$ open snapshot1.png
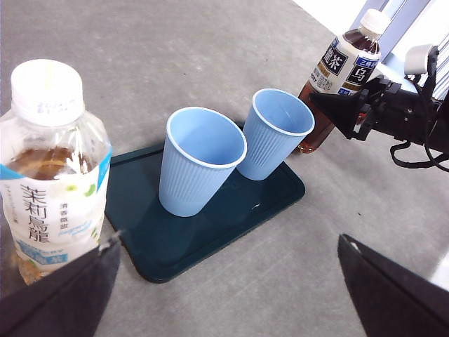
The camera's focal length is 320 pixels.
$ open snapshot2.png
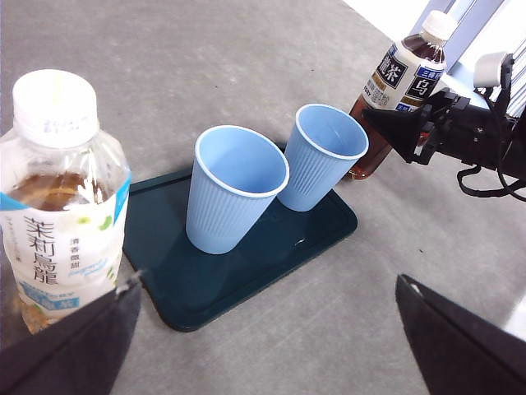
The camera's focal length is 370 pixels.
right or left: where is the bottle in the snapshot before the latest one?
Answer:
Right
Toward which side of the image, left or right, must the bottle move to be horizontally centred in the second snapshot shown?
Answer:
Left
